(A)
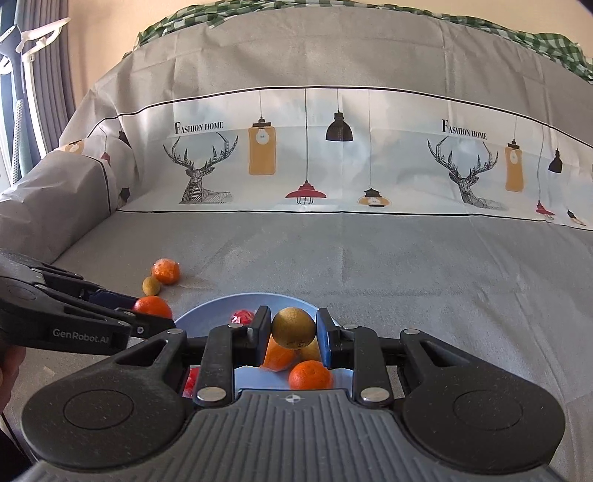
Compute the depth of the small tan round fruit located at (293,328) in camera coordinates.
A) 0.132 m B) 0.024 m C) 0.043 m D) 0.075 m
A) 0.132 m
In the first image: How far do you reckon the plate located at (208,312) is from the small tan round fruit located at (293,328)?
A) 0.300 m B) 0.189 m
B) 0.189 m
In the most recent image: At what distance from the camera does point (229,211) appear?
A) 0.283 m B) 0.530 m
B) 0.530 m
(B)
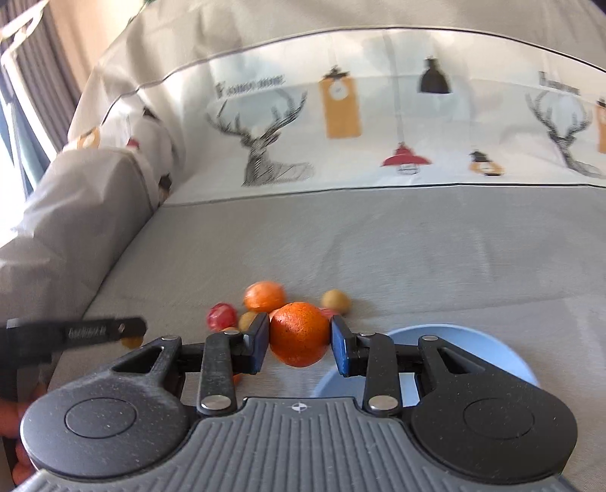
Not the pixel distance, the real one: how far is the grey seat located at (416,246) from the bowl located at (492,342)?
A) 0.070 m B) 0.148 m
B) 0.148 m
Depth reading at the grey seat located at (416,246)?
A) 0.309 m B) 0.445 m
A) 0.309 m
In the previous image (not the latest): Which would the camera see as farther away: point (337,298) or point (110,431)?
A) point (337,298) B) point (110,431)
A) point (337,298)
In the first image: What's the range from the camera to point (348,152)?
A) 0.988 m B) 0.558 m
B) 0.558 m
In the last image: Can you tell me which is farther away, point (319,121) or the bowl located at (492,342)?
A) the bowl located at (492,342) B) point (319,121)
B) point (319,121)
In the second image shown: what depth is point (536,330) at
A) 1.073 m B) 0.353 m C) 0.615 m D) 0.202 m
D) 0.202 m
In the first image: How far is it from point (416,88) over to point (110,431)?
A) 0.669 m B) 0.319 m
A) 0.669 m
